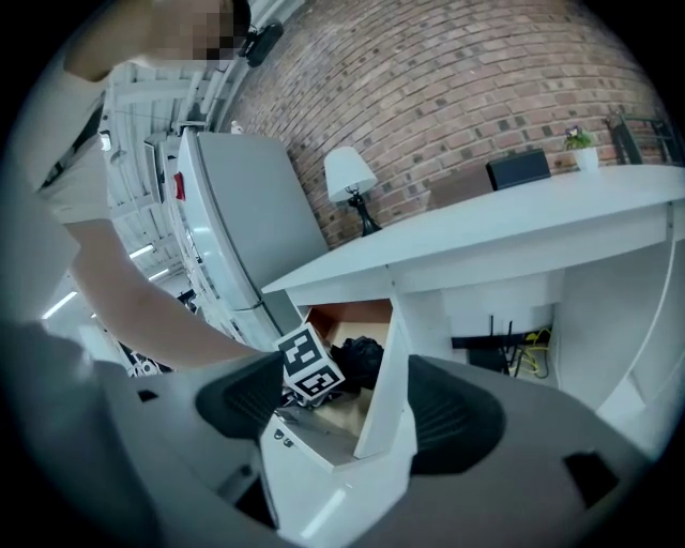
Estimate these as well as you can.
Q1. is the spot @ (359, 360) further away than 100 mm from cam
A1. yes

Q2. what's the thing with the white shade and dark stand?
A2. a table lamp

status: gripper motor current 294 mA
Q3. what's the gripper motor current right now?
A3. 294 mA

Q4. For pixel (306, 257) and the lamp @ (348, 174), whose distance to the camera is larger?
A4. pixel (306, 257)

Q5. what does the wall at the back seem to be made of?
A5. it looks like it's made of brick.

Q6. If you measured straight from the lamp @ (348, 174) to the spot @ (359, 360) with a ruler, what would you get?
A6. 586 mm

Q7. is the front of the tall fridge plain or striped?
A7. plain

